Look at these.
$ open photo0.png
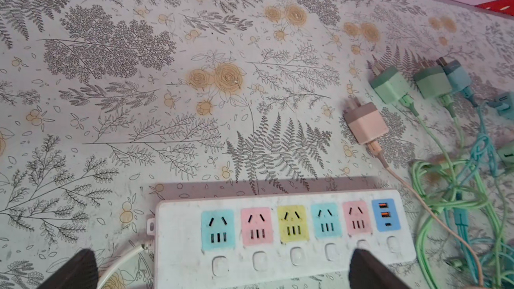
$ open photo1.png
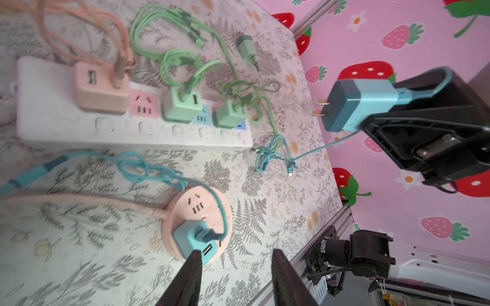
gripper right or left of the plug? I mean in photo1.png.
right

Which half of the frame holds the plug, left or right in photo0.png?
right

